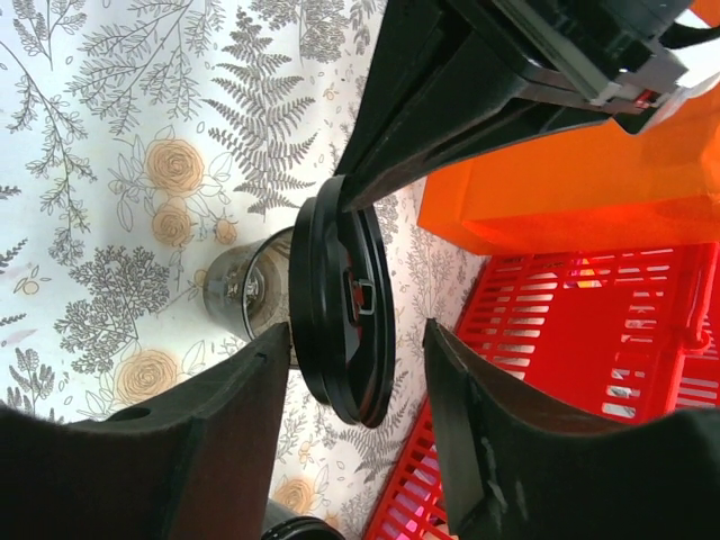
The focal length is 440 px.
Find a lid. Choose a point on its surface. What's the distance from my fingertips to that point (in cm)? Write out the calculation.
Where the fingertips would meet: at (356, 331), depth ≈ 14.9 cm
Lid: at (341, 295), depth ≈ 16.2 cm
Forward = object depth - fingertip depth = 16.2 - 14.9 = 1.3 cm
Right of the fingertips ≈ -0.6 cm
Down from the fingertips ≈ -1.2 cm
Total distance = sqrt(forward^2 + right^2 + down^2) = sqrt(1.3^2 + (-0.6)^2 + (-1.2)^2) = 1.9 cm
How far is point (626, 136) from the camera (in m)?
0.331
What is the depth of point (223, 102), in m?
0.329
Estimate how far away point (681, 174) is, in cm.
29.6
